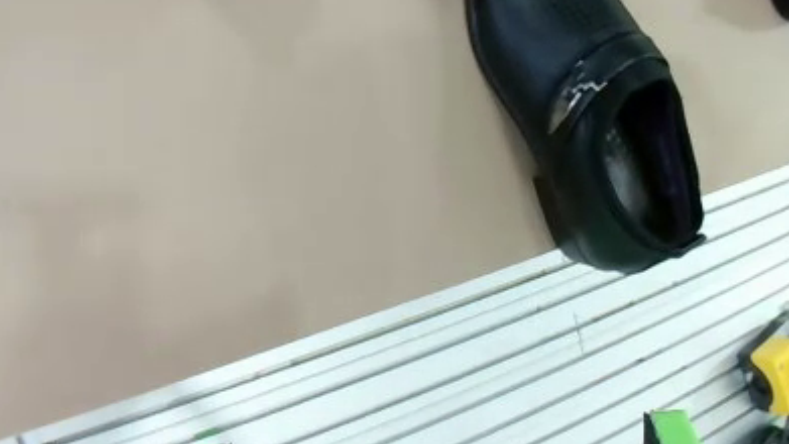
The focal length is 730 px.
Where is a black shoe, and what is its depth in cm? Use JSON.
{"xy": [588, 93], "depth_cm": 41.4}
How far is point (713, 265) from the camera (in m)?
0.746
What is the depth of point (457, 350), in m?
0.623
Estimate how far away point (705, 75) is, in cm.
55.0
